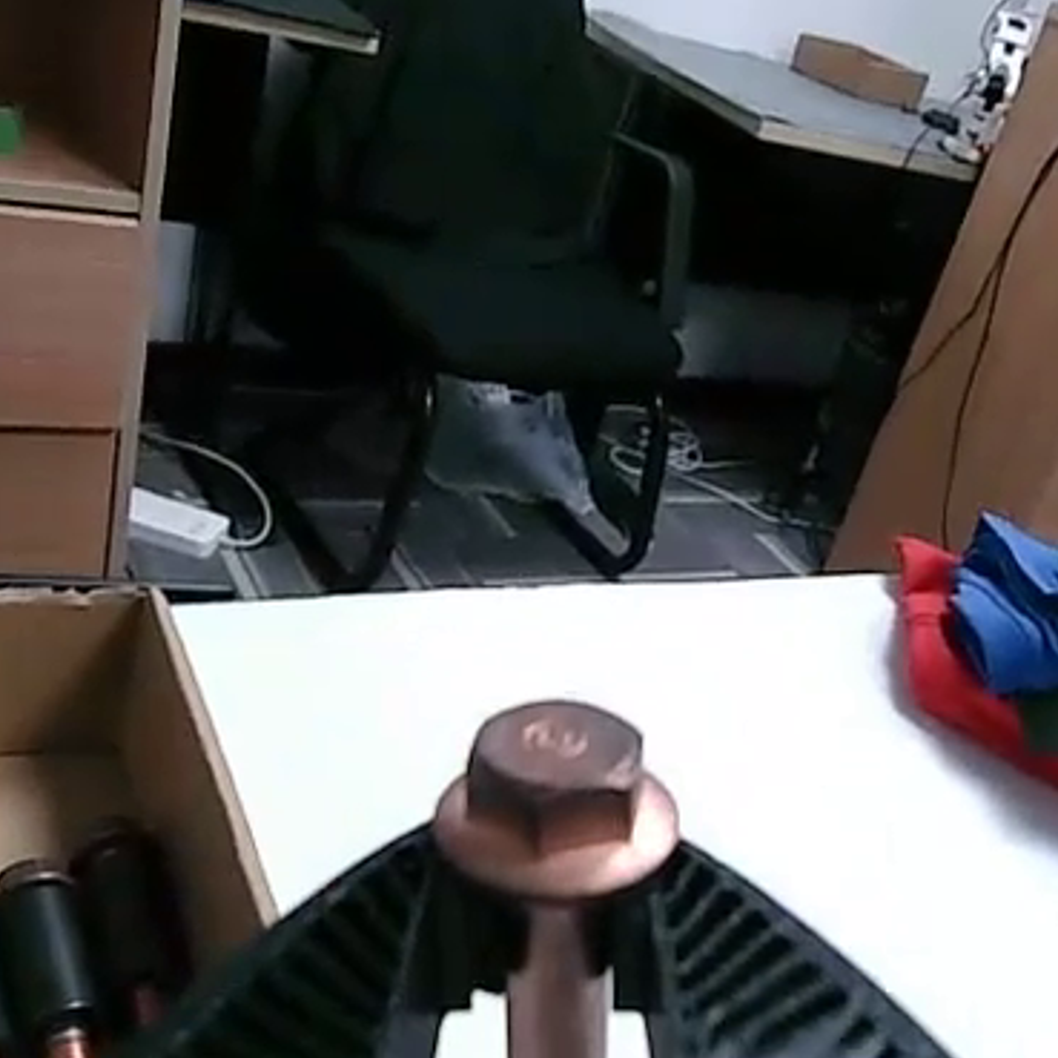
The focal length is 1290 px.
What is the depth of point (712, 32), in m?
2.51
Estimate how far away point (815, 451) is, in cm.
276.2
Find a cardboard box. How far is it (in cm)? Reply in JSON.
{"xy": [844, 67], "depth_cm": 264.0}
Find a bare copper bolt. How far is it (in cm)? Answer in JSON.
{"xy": [557, 818], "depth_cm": 11.8}
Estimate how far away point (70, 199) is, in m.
1.04
